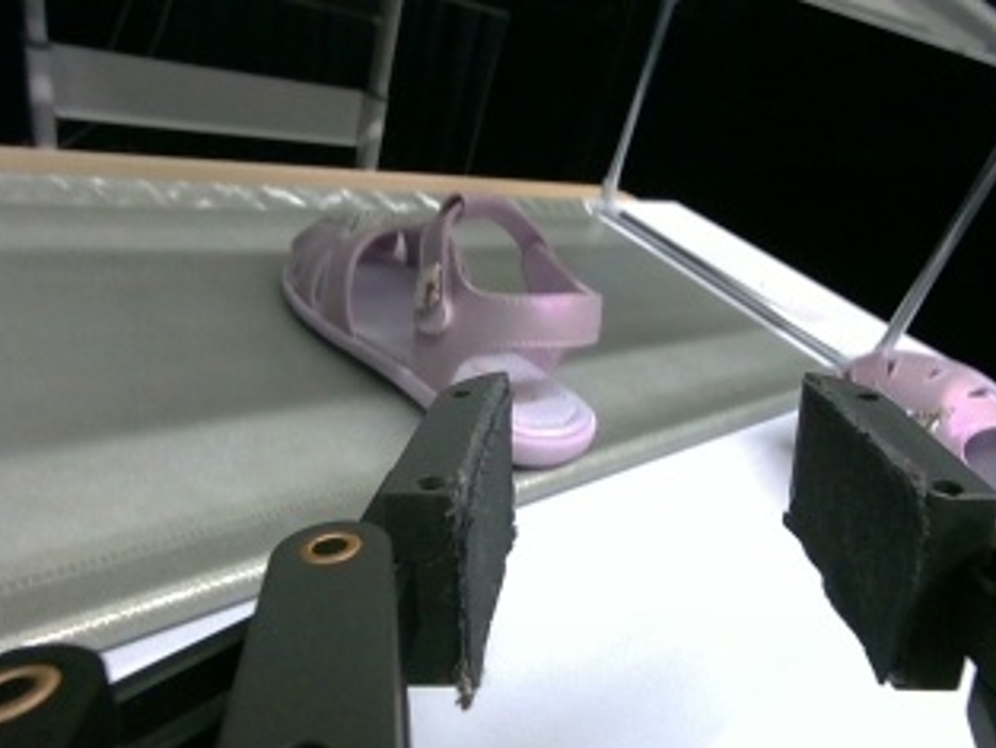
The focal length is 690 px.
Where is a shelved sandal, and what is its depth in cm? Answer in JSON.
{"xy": [383, 294], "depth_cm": 32.3}
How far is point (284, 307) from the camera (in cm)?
29.9
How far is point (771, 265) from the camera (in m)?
0.577
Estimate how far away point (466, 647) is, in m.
0.076
